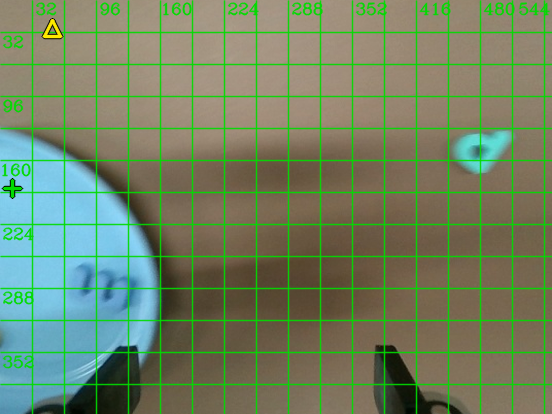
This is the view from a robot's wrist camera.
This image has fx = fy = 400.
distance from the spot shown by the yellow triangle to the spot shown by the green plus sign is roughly 0.098 m
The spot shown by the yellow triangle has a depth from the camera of 0.230 m.
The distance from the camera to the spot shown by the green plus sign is 0.244 m.
